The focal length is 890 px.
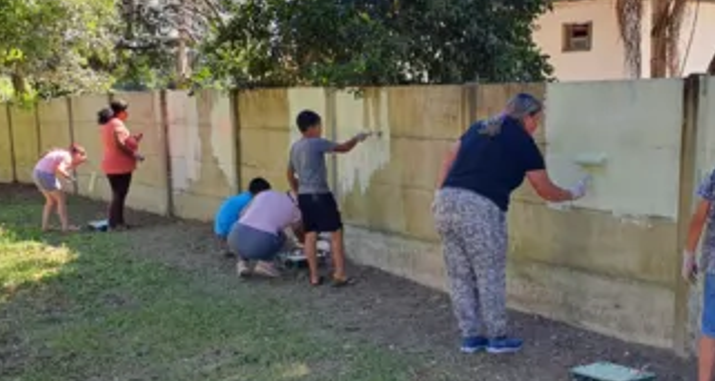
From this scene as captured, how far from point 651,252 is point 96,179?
11.2m

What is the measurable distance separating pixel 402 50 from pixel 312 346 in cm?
386

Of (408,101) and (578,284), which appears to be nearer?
(578,284)

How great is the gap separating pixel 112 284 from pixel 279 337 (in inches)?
102

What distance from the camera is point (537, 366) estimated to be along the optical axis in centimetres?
537

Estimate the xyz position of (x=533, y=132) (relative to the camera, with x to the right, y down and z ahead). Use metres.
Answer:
(1.24, -0.40, 6.17)

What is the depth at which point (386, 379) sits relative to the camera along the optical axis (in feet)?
17.1

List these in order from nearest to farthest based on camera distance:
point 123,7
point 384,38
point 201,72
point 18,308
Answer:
point 18,308, point 384,38, point 201,72, point 123,7

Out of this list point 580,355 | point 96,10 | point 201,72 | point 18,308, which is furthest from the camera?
point 96,10

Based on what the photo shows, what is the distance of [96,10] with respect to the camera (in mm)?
15394

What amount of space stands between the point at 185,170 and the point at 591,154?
24.1 feet

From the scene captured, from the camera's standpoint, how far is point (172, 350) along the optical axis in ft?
19.8

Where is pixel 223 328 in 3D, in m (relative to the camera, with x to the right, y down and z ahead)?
(-0.93, 0.99, 6.56)

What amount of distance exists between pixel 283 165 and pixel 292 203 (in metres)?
1.49

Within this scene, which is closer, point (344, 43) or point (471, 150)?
point (471, 150)

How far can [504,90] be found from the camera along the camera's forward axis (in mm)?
6480

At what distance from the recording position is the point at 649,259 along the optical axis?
552 cm

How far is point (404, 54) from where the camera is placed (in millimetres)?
8985

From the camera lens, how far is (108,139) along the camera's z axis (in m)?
11.1

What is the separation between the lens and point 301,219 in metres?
7.97

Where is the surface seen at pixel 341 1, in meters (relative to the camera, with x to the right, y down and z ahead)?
(-0.13, -1.99, 9.65)

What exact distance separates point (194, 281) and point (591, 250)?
381 cm

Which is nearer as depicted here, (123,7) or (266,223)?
(266,223)
